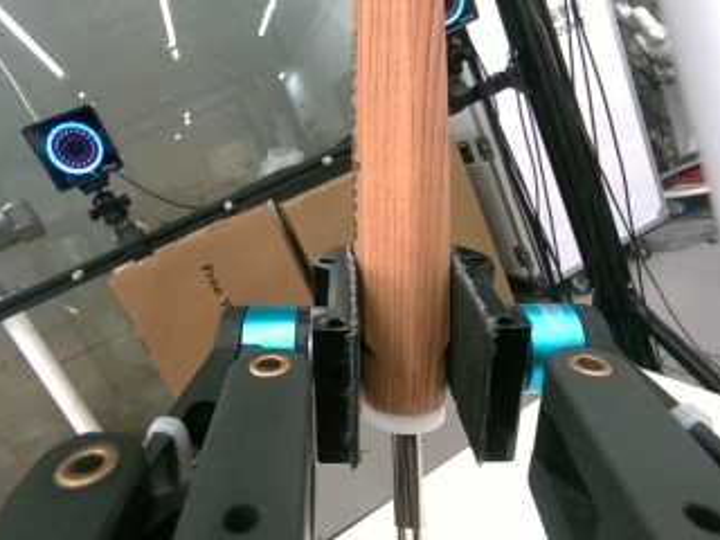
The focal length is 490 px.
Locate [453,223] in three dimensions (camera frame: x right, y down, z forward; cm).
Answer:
(38.5, -19.2, 204.1)

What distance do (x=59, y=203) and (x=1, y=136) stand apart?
1.267 feet

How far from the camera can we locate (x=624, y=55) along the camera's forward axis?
2172 millimetres

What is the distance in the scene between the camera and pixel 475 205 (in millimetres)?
2088

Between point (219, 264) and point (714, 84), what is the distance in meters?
1.789

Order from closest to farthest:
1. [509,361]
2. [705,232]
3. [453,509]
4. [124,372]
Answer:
[509,361]
[453,509]
[705,232]
[124,372]

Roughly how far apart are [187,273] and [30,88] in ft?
4.613

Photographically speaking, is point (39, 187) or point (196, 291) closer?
point (196, 291)

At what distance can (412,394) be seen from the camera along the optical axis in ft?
0.306

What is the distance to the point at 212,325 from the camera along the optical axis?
71.44 inches

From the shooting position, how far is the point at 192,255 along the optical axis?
1.769 meters

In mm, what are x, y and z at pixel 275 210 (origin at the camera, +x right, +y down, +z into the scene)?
(-328, -231, 1887)

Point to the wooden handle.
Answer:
[401, 169]

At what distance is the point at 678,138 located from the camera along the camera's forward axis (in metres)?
2.617

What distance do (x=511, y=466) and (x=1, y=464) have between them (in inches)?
110.37

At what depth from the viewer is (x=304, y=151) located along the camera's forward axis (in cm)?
274.7

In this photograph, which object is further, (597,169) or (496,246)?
(496,246)

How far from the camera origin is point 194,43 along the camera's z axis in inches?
98.72
